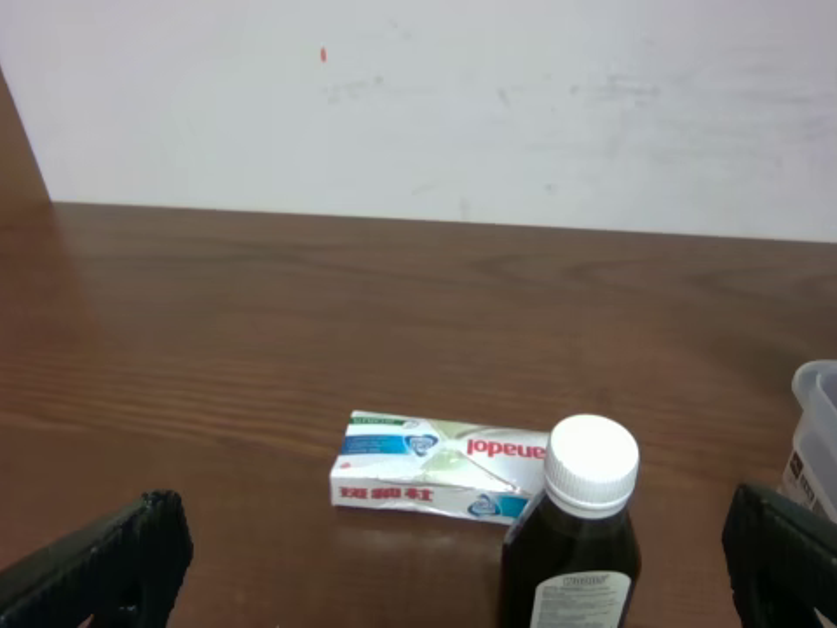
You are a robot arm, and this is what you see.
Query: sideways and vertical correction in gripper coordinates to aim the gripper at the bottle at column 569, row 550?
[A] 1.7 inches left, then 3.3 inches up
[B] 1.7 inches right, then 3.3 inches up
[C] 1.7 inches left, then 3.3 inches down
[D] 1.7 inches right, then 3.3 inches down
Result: D
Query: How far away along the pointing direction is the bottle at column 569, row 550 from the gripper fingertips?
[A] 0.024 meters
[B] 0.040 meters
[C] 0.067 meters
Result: C
